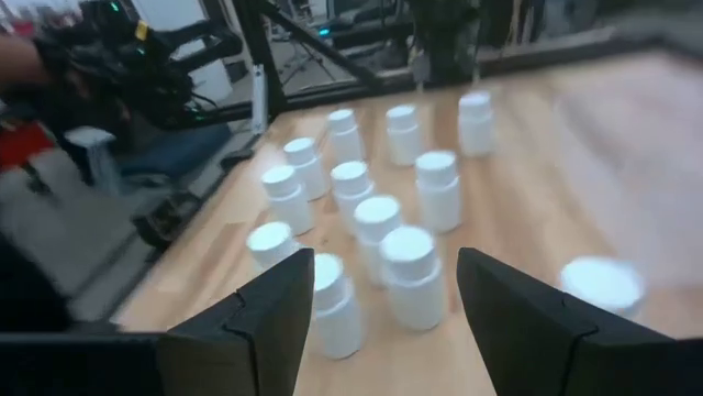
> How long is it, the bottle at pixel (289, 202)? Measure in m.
Roughly 0.076m at its longest.
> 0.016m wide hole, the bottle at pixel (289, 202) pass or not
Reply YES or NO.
NO
